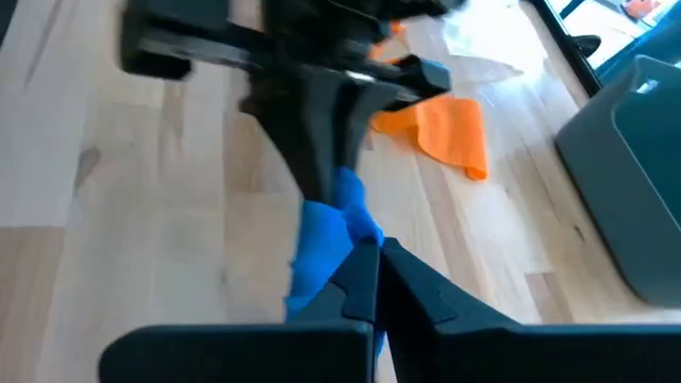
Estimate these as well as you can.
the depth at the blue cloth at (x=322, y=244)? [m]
approximately 0.172 metres
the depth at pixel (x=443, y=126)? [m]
approximately 0.369 metres
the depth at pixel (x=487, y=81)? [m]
approximately 0.460 metres
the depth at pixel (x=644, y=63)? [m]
approximately 0.390 metres
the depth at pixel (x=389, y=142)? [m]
approximately 0.332 metres
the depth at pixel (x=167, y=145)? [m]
approximately 0.242 metres
